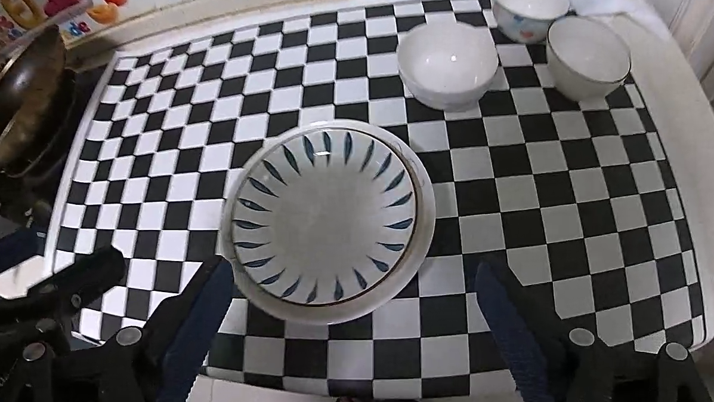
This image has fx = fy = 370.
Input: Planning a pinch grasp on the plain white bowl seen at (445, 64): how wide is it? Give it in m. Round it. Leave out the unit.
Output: 0.12
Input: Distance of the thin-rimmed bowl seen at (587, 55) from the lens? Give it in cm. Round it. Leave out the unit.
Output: 38
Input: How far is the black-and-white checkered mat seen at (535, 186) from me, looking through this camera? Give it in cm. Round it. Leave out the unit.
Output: 36
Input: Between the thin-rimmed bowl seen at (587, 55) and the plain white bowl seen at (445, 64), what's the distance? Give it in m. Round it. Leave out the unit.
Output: 0.19
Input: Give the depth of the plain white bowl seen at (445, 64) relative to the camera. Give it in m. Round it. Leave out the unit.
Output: 0.43
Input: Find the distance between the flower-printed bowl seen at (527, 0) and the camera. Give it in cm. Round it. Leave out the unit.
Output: 42
